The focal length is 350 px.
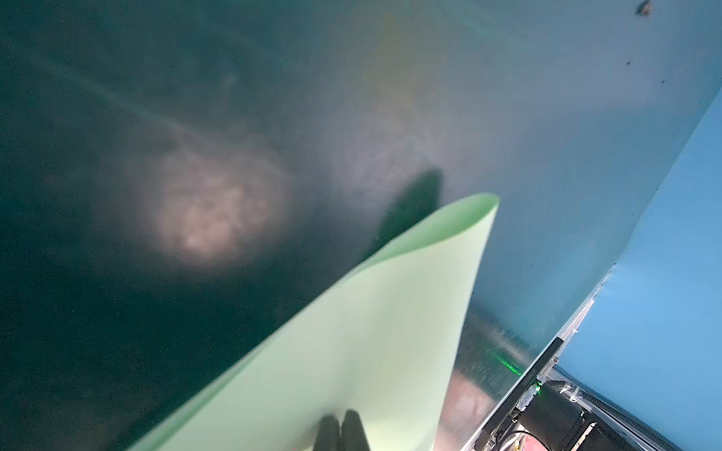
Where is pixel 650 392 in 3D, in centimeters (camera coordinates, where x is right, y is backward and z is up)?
(52.6, -68.1, -28.3)

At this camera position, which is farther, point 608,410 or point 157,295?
point 608,410

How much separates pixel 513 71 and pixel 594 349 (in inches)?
32.32

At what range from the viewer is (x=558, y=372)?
812 millimetres

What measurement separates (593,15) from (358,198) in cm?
7.8

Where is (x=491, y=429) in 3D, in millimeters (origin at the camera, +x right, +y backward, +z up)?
(157, -442, -231)

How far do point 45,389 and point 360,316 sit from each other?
5.3 centimetres

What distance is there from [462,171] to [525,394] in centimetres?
48.4

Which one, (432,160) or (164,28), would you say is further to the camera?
(432,160)

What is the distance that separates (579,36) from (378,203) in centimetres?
6.9

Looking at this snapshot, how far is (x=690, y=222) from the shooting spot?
51.8cm

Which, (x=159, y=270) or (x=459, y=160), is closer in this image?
(x=159, y=270)

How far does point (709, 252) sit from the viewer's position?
520mm

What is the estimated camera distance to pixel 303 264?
0.193 feet

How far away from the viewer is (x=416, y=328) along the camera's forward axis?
0.10 metres

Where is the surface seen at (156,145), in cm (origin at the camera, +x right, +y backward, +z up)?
(-2.1, -3.4, 0.8)

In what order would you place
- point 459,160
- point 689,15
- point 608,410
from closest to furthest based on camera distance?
1. point 459,160
2. point 689,15
3. point 608,410

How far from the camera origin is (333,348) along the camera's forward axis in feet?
0.25

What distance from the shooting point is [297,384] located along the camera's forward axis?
0.07m

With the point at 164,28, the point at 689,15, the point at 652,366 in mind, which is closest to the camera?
the point at 164,28

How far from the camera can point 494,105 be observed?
0.252 feet

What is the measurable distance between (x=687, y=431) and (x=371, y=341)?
874 millimetres

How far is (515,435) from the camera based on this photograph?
52.2 cm
